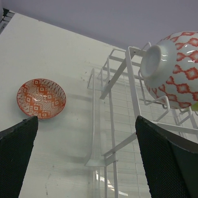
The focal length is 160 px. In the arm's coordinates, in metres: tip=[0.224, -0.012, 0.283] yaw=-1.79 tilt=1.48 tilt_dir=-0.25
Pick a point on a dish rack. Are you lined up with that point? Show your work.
Dish rack: at (173, 128)
Going straight down, the gripper lands at: (52, 179)
Error right in the image ≈ 0.144 m
Error up in the image ≈ 0.037 m
Image right, in the arm's axes = (cos(yaw), sin(yaw)) = (cos(-1.79), sin(-1.79)) = (-0.217, -0.976)
Image up, in the arm's axes = (-sin(yaw), cos(yaw)) = (0.976, -0.217)
Move = error right × image right + error up × image up = 0.144 × (-0.217, -0.976) + 0.037 × (0.976, -0.217) = (0.005, -0.149) m
Target = tip + move = (0.224, -0.012) + (0.005, -0.149) = (0.229, -0.161) m
Distance to move = √(0.005² + (-0.149)²) = 0.149 m
Lined up (within 0.02 m)? 0.149 ≥ 0.02, so no
